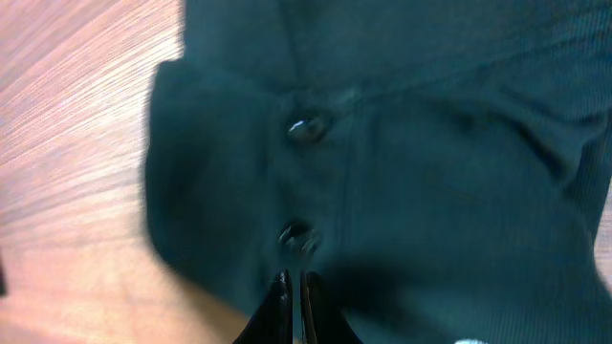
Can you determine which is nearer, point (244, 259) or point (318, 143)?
point (318, 143)

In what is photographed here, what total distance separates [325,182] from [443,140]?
0.061 m

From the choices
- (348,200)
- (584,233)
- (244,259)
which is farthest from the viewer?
(244,259)

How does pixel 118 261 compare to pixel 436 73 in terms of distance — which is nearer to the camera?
pixel 436 73

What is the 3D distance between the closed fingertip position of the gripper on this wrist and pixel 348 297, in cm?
8.0

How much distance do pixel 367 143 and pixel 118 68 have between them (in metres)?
0.204

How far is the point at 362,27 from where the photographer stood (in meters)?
0.147

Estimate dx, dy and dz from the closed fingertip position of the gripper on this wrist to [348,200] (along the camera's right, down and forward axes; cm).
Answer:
(2.4, -2.0, 6.4)

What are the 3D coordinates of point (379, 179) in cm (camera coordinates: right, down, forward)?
(3.7, 0.4, 15.0)

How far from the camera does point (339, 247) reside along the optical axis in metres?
0.163

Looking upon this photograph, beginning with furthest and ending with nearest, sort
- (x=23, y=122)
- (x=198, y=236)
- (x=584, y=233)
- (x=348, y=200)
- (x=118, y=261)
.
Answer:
(x=23, y=122)
(x=118, y=261)
(x=198, y=236)
(x=348, y=200)
(x=584, y=233)

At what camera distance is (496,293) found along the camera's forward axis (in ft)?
0.426

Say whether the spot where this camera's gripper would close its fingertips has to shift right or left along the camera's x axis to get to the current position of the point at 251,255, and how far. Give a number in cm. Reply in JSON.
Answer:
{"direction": "left", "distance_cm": 3.2}

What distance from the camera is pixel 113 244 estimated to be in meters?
0.266

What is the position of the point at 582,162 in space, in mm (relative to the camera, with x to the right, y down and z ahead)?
(102, -3, 112)

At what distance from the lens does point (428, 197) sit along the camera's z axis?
139mm

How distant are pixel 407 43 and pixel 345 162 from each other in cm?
6.2

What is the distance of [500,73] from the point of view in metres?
0.121

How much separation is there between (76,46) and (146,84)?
0.318ft

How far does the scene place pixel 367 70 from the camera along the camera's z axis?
0.149 meters

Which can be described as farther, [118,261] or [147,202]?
[118,261]

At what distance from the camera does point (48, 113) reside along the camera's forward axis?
293 millimetres

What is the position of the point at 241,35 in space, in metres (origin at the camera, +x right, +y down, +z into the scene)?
(-0.036, -0.080, 0.182)

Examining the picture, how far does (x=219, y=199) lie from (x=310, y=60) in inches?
4.17

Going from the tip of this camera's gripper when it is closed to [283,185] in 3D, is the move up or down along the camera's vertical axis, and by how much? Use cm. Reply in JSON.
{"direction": "up", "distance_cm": 2.6}

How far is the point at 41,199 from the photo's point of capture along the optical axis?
0.319m

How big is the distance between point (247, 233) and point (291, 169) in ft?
0.175
